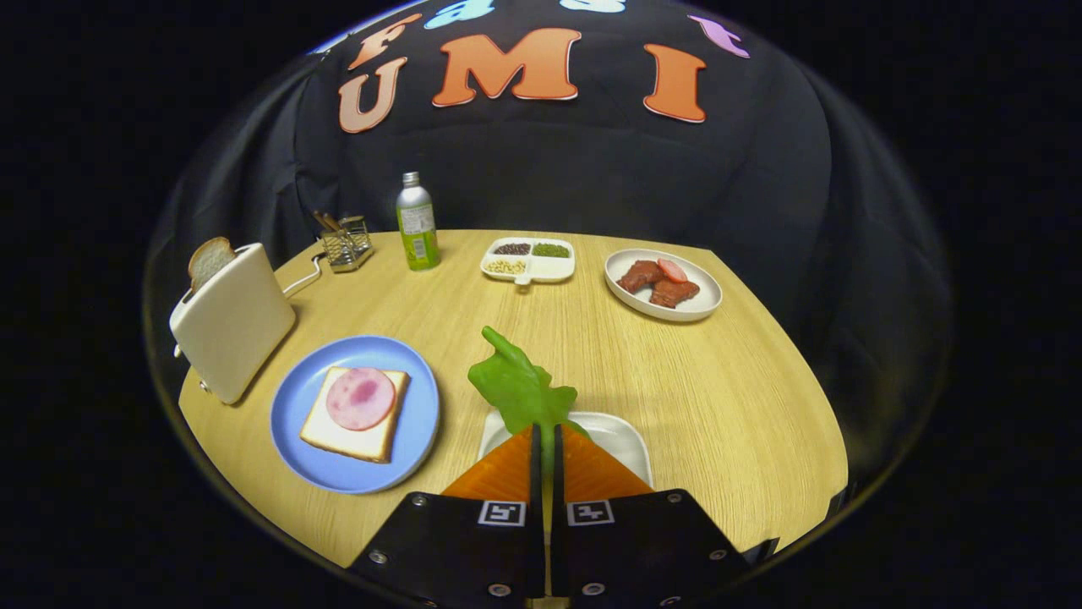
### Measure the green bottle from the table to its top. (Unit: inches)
7.4 inches.

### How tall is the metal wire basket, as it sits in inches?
4.1 inches.

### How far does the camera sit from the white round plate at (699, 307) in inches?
15.4 inches.

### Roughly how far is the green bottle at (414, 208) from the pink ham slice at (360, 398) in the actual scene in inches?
13.4 inches.

